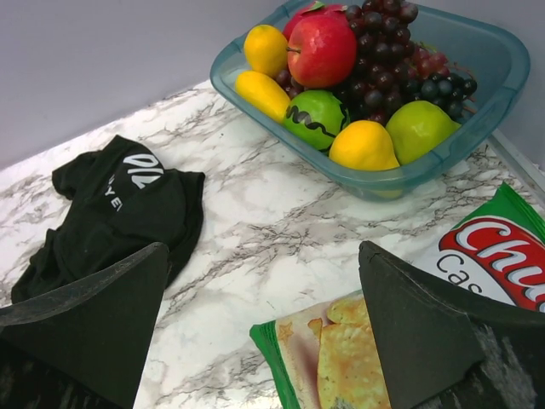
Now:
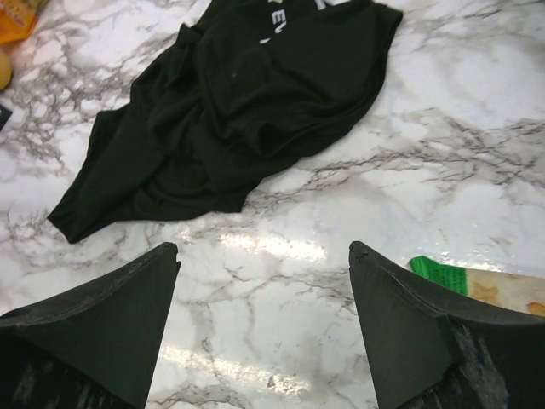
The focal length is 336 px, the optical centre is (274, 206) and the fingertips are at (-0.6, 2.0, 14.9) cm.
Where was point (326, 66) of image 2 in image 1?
[153, 221]
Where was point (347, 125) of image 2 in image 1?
[184, 256]
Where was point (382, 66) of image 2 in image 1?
[199, 209]
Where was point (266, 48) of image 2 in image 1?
[108, 224]
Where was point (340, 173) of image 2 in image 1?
[190, 291]
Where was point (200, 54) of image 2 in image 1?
[57, 246]
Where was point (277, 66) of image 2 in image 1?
[117, 233]
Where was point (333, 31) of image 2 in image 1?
[153, 198]
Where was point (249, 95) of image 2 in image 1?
[99, 261]
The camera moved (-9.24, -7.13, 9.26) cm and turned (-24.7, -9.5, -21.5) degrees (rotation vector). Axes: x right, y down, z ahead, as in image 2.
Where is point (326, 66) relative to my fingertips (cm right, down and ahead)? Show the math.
Same point in image 1: (153, 221)
Lens distortion: small
With the camera's turn undone = (153, 221) rotated by (24.7, 9.5, 21.5) degrees = (235, 36)
Shift in x = 235 - 326 = -91 px
Pixels from centre = 235 - 274 = -39 px
Depth = (focal length * move right - pixels from centre * move ahead) / shift = (336 * (-9.24) - (-39) * 9.26) / (-91) = (-3104.64 - (-361.14)) / (-91) = -2743.5 / (-91) = 30.1 cm
Right of the camera ≈ 4.7 cm
Down from the camera ≈ -12.7 cm
From the fingertips = (right, down, depth) - fingertips = (4.7, -12.7, 30.1) - (-0.6, 2.0, 14.9) = (5.3, -14.7, 15.2) cm
Between the fingers? no
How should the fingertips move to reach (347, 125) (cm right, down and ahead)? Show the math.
Same point in image 1: (184, 256)
Lens distortion: small
With the camera's turn undone = (184, 256) rotated by (24.7, 9.5, 21.5) degrees = (254, 85)
Shift in x = 254 - 347 = -93 px
Pixels from centre = 254 - 274 = -20 px
Depth = (focal length * move right - pixels from centre * move ahead) / shift = (336 * (-9.24) - (-20) * 9.26) / (-93) = (-3104.64 - (-185.2)) / (-93) = -2919.44 / (-93) = 31.4 cm
Right of the camera = (x - centre x) * depth / focal length = (347 - 274) * 31.4 / 336 = 6.8 cm
Down from the camera = (y - centre y) * depth / focal length = (125 - 206) * 31.4 / 336 = -7.6 cm
From the fingertips = (right, down, depth) - fingertips = (6.8, -7.6, 31.4) - (-0.6, 2.0, 14.9) = (7.4, -9.6, 16.5) cm
Between the fingers? no
